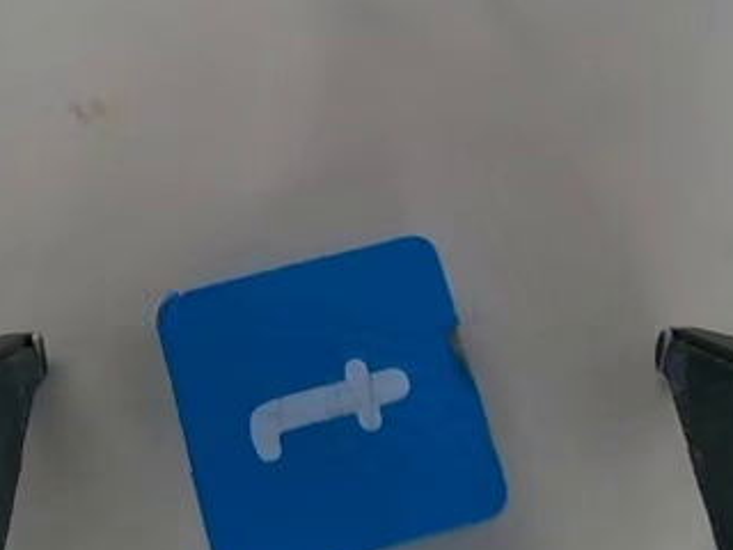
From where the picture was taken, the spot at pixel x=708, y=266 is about 112 millimetres away.
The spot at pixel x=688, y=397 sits 93 millimetres from the camera.
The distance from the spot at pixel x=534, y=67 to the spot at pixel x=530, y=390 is 41 millimetres.
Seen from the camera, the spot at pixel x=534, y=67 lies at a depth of 117 millimetres.
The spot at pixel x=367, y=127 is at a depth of 115 millimetres.
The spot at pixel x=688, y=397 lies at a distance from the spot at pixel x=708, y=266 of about 25 millimetres.
